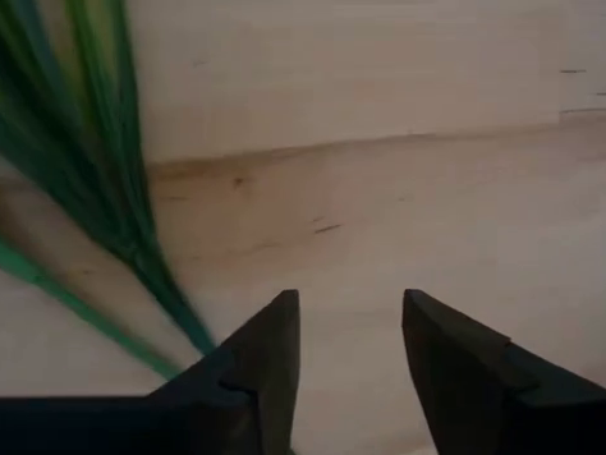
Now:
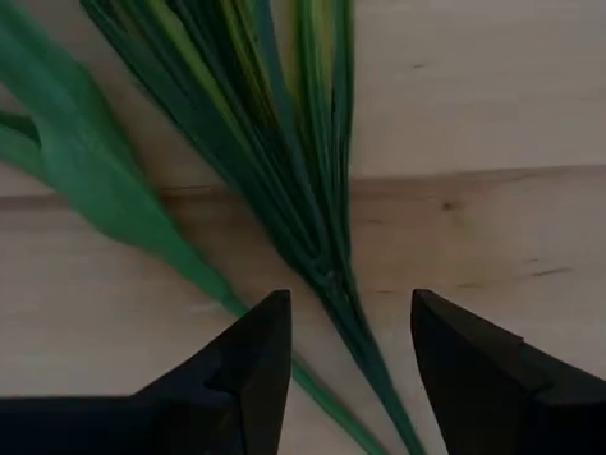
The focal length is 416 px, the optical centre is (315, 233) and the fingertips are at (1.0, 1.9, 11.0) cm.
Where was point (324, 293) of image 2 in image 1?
[133, 262]
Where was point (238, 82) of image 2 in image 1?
[18, 80]
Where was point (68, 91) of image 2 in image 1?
out of view
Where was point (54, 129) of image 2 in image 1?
out of view
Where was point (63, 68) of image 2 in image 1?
out of view
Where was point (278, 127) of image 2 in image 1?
[62, 116]
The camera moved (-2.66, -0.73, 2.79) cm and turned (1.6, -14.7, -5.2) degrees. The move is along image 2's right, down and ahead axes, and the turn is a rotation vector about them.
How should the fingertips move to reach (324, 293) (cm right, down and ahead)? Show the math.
In image 1: (133, 262)
Lens distortion: small
Corrected for the turn = (133, 262) rotated by (-1.6, 14.7, 5.2) degrees = (247, 260)
Shift in x = 247 - 324 = -77 px
Pixels from centre = 247 - 315 = -68 px
Depth = (focal length * move right - pixels from centre * move ahead) / shift = (416 * (-2.66) - (-68) * 2.79) / (-77) = (-1106.56 - (-189.72)) / (-77) = -916.84 / (-77) = 11.9 cm
Right of the camera = (x - centre x) * depth / focal length = (324 - 315) * 11.9 / 416 = 0.3 cm
Down from the camera = (y - centre y) * depth / focal length = (293 - 233) * 11.9 / 416 = 1.7 cm
From the fingertips = (right, down, depth) - fingertips = (0.3, 1.7, 11.9) - (1.0, 1.9, 11.0) = (-0.7, -0.2, 0.9) cm
Between the fingers? maybe
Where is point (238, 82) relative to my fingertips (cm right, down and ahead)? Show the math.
In image 1: (18, 80)
Lens distortion: small
Corrected for the turn = (18, 80) rotated by (-1.6, 14.7, 5.2) degrees = (170, 93)
Shift in x = 170 - 238 = -68 px
Pixels from centre = 170 - 315 = -145 px
Depth = (focal length * move right - pixels from centre * move ahead) / shift = (416 * (-2.66) - (-145) * 2.79) / (-68) = (-1106.56 - (-404.55)) / (-68) = -702.01 / (-68) = 10.3 cm
Right of the camera = (x - centre x) * depth / focal length = (238 - 315) * 10.3 / 416 = -1.9 cm
Down from the camera = (y - centre y) * depth / focal length = (82 - 233) * 10.3 / 416 = -3.7 cm
From the fingertips = (right, down, depth) - fingertips = (-1.9, -3.7, 10.3) - (1.0, 1.9, 11.0) = (-2.9, -5.6, -0.7) cm
Between the fingers? no
